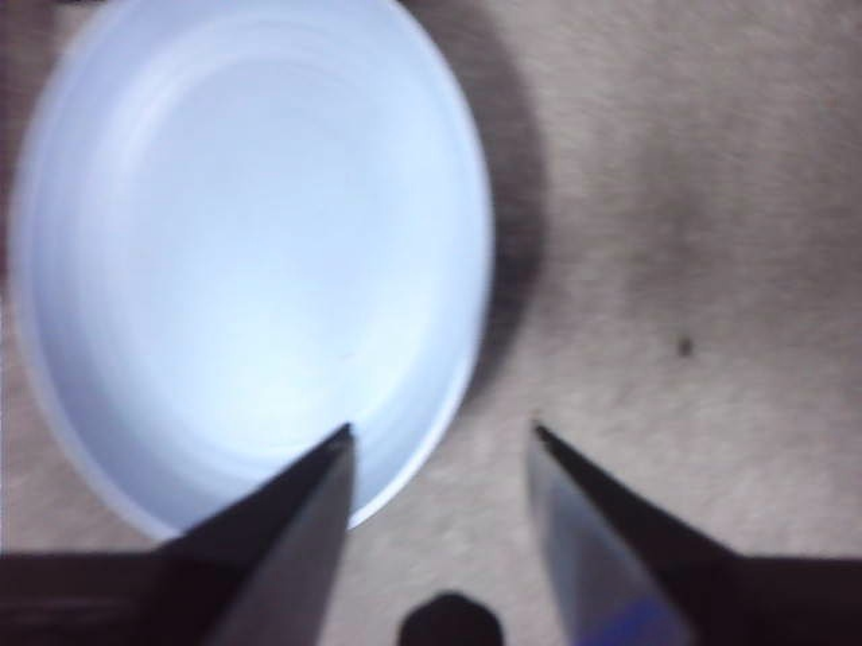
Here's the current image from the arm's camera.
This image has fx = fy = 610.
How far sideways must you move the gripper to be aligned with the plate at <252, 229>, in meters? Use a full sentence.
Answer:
The side offset from the fingertips to the plate at <252, 229> works out to 0.072 m to the left.
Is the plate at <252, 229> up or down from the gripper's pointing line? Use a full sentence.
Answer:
In the gripper's frame, pointing straight at the plate at <252, 229> requires the gripper to move up.
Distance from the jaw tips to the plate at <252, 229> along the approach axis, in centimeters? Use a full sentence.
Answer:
The forward distance from the fingertips along the gripper's axis to the plate at <252, 229> is 12.2 cm.
